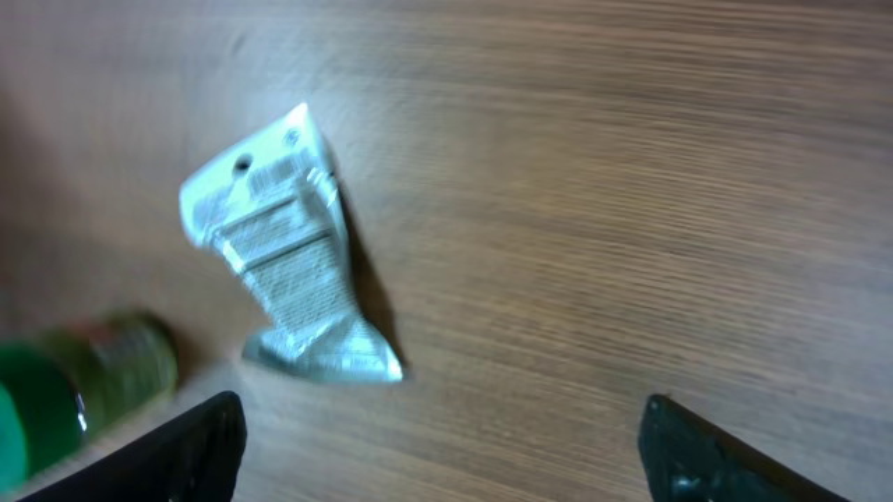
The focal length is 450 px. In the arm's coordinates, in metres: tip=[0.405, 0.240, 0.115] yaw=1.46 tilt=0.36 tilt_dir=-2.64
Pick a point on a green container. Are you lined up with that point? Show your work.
Green container: at (81, 375)
Going straight down, the gripper lands at: (498, 288)
Offset right in the image: about -0.190 m
Offset up in the image: about -0.041 m
Image right, in the arm's axes = (cos(yaw), sin(yaw)) = (cos(1.46), sin(1.46)) = (0.111, 0.994)
Image up, in the arm's axes = (-sin(yaw), cos(yaw)) = (-0.994, 0.111)
Move = offset right * image right + offset up * image up = -0.190 * (0.111, 0.994) + (-0.041) * (-0.994, 0.111) = (0.020, -0.193) m
New position = tip + move = (0.405, 0.240) + (0.020, -0.193) = (0.425, 0.047) m
Distance to move = sqrt(0.020^2 + (-0.193)^2) = 0.194 m
Lined up (within 0.02 m)? 0.194 >= 0.02, so no
